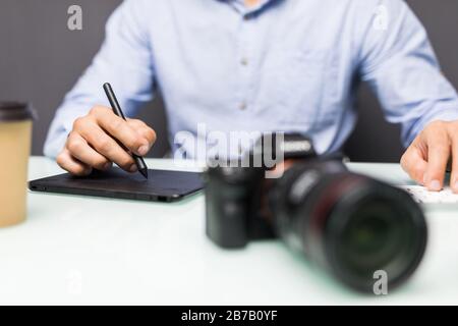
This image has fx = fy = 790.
depth from camera for the graphics tablet
A) 153 centimetres
B) 96 centimetres
B) 96 centimetres
So how long's the black stylus pen?
A) 26 centimetres
B) 13 centimetres
B) 13 centimetres
